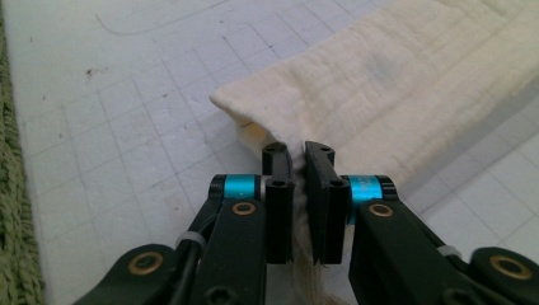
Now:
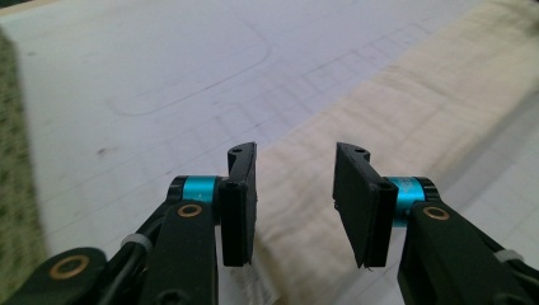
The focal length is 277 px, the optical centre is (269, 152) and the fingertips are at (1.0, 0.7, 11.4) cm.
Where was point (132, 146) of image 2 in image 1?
[125, 67]
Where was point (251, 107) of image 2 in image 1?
[263, 26]
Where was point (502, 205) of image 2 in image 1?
out of view
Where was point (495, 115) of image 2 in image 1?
out of view
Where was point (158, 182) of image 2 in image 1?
[153, 105]
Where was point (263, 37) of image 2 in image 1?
out of view
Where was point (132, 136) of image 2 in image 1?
[125, 56]
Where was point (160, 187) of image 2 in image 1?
[156, 111]
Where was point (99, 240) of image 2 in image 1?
[85, 165]
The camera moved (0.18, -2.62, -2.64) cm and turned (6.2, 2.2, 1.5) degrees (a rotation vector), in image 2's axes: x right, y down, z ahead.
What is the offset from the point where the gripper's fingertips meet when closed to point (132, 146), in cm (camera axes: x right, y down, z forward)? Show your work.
In image 1: (125, 67)
Lens distortion: small
Without the rotation = (125, 67) rotated by (-6.2, -2.2, -1.5) degrees = (113, 101)
Parallax in y = 101 - 146 = -45 px
Pixels from centre = 101 - 152 = -51 px
Depth = (focal length * move down - pixels from centre * move ahead) / parallax = (277 * (-2.62) - (-51) * (-2.64)) / (-45) = (-725.74 - 134.64) / (-45) = -860.38 / (-45) = 19.1 cm
Right of the camera = (x - centre x) * depth / focal length = (132 - 269) * 19.1 / 277 = -9.4 cm
Down from the camera = (y - centre y) * depth / focal length = (146 - 152) * 19.1 / 277 = -0.4 cm
From the fingertips = (right, down, depth) - fingertips = (-9.4, -0.4, 19.1) - (1.0, 0.7, 11.4) = (-10.4, -1.1, 7.7) cm
Between the fingers? no
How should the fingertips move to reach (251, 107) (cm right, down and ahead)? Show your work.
In image 1: (263, 26)
Lens distortion: small
Without the rotation = (263, 26) rotated by (-6.2, -2.2, -1.5) degrees = (250, 61)
Parallax in y = 61 - 107 = -46 px
Pixels from centre = 61 - 152 = -91 px
Depth = (focal length * move down - pixels from centre * move ahead) / parallax = (277 * (-2.62) - (-91) * (-2.64)) / (-46) = (-725.74 - 240.24) / (-46) = -965.98 / (-46) = 21.0 cm
Right of the camera = (x - centre x) * depth / focal length = (251 - 269) * 21.0 / 277 = -1.4 cm
Down from the camera = (y - centre y) * depth / focal length = (107 - 152) * 21.0 / 277 = -3.4 cm
From the fingertips = (right, down, depth) - fingertips = (-1.4, -3.4, 21.0) - (1.0, 0.7, 11.4) = (-2.4, -4.1, 9.6) cm
Between the fingers? no
